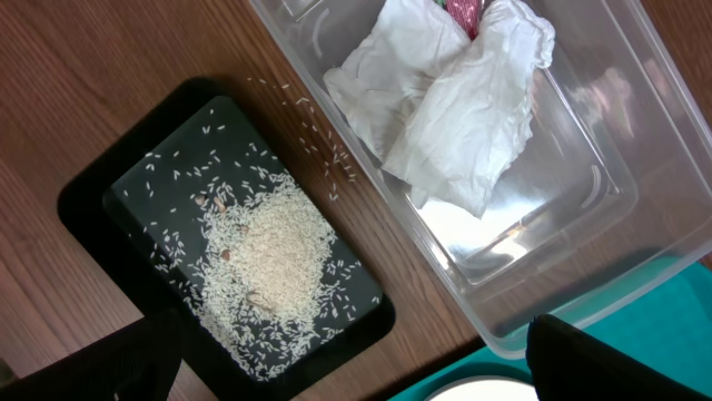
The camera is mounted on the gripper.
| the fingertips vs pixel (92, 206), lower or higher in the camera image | lower |
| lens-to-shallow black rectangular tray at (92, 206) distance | 335 millimetres |
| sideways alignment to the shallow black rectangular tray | 247 millimetres to the left |
